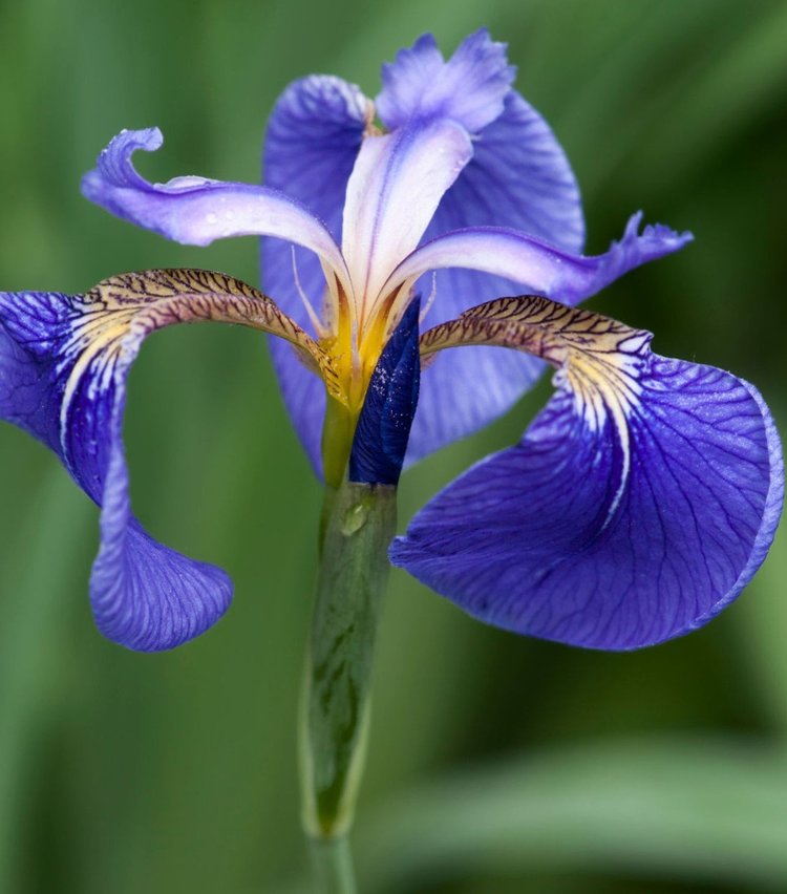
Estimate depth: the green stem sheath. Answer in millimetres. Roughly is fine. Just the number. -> 207
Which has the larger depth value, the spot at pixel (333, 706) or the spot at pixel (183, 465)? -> spot at pixel (183, 465)
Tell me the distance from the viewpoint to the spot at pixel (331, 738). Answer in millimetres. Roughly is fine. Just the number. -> 210
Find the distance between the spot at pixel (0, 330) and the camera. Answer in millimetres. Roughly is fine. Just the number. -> 202
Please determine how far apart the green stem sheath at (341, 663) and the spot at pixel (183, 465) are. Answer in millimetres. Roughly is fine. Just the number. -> 100
